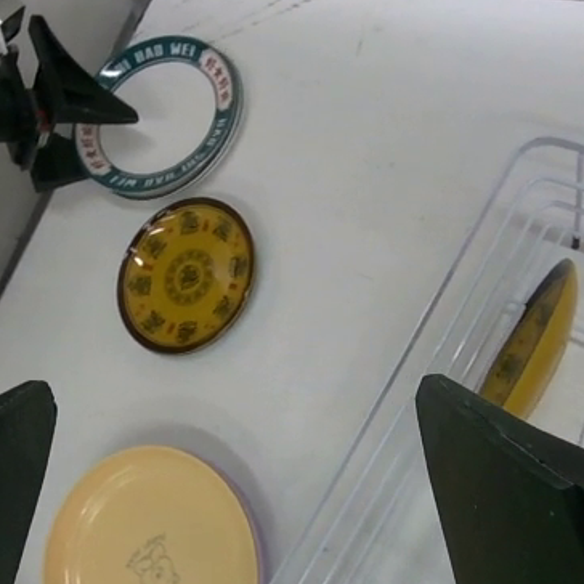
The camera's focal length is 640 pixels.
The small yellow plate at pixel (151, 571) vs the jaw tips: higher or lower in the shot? Lower.
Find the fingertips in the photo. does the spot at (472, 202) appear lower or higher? Higher.
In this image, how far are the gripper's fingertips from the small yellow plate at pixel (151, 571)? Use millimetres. 426 mm.
